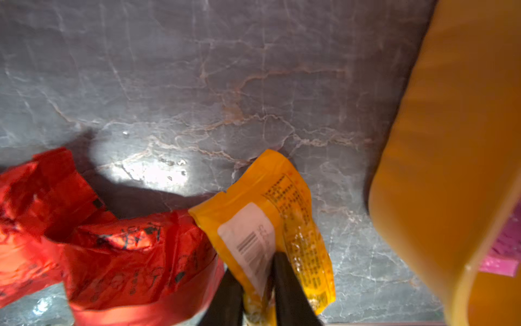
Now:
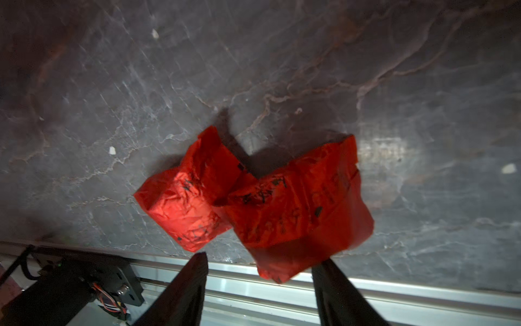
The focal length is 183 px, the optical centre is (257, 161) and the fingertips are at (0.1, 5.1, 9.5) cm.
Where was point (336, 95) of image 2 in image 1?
[218, 161]
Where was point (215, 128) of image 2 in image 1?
[69, 152]
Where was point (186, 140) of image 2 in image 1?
[7, 147]
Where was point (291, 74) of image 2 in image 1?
[182, 128]
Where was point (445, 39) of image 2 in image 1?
[291, 151]
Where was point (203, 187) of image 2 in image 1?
[18, 230]
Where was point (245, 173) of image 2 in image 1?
[103, 211]
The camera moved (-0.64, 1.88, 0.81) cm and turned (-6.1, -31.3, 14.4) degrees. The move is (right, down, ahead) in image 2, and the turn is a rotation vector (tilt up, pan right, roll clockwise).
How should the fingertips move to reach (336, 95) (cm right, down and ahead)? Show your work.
In image 1: (218, 161)
Lens distortion: small, but non-square pixels can throw off triangulation
Estimated depth ≈ 9.5 cm
Right of the camera ≈ 4.1 cm
Down from the camera ≈ -3.2 cm
Offset = (right, down, depth) - fingertips = (4.1, -3.2, 9.5) - (0.1, 5.1, 9.5) = (4.0, -8.3, 0.0) cm
Would closing now pinch that exact spot? no
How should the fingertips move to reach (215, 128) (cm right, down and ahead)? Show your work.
In image 1: (69, 152)
Lens distortion: small
Without the rotation = (69, 152) rotated by (6.1, 31.3, -14.4) degrees = (210, 161)
Parallax in y = 161 - 128 = 33 px
Pixels from centre = 161 - 161 = 0 px
Depth = (focal length × move down - pixels from centre × move ahead) / parallax = (183 × 1.88 - 0 × 0.81) / 33 = (344.04 - 0) / 33 = 344.04 / 33 = 10.4 cm
Right of the camera ≈ -2.4 cm
Down from the camera ≈ -1.7 cm
Offset = (right, down, depth) - fingertips = (-2.4, -1.7, 10.4) - (0.1, 5.1, 9.5) = (-2.5, -6.8, 0.9) cm
Would closing now pinch that exact spot? no
